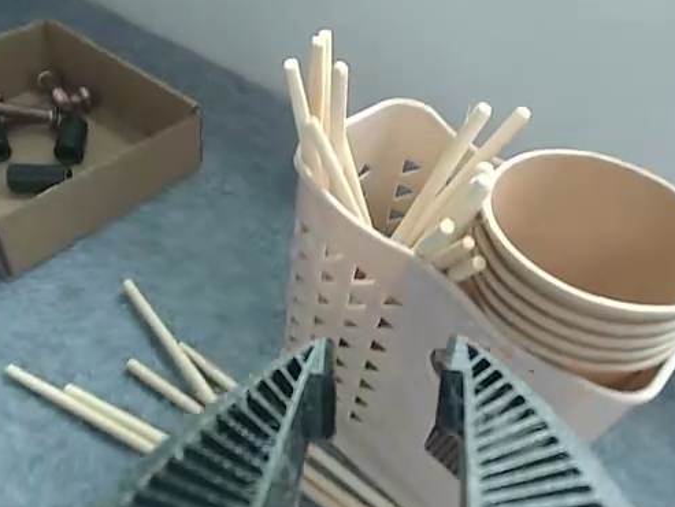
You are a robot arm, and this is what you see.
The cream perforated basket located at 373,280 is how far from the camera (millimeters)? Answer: 232 mm
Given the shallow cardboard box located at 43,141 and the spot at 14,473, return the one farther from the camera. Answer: the shallow cardboard box located at 43,141
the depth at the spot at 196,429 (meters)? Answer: 0.097 m
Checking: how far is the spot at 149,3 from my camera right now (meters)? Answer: 0.567 m
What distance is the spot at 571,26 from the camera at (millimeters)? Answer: 370 mm
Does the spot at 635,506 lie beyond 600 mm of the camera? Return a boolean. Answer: false
